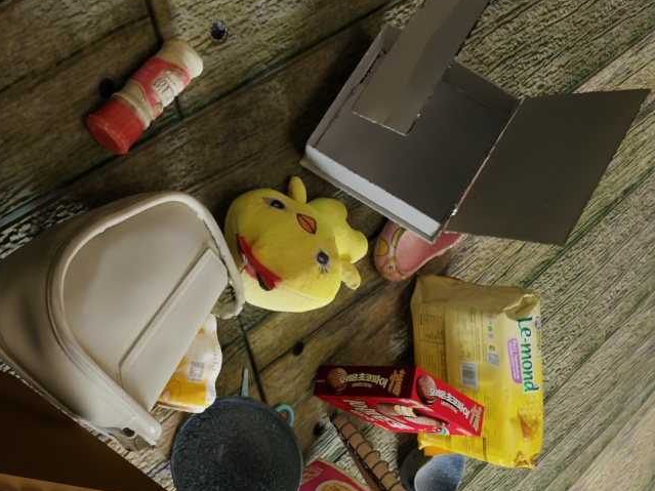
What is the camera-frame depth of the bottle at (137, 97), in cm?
78.8
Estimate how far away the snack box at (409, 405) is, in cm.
108.5
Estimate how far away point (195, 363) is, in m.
0.861
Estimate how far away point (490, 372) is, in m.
1.108
